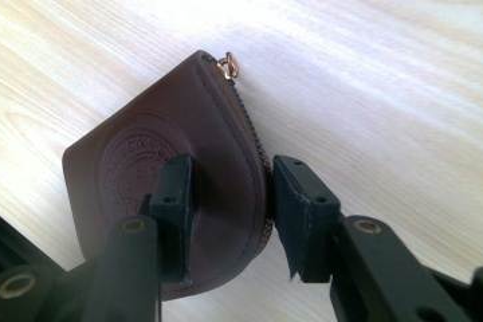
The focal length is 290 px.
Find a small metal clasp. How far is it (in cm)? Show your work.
Position in the image: (231, 74)
Edge pixels: (222, 58), (236, 76)
Span in pixels = sqrt((236 - 222)**2 + (76 - 58)**2) = 23 px
Actual span ~ 1.1 cm
Distance = focal length * actual span / span in pixels = 290 * 1.1 / 23 = 13.9 cm
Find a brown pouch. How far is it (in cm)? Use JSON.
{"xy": [185, 117], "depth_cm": 11.2}
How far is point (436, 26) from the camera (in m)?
0.12
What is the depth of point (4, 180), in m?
0.20
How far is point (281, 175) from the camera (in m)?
0.09
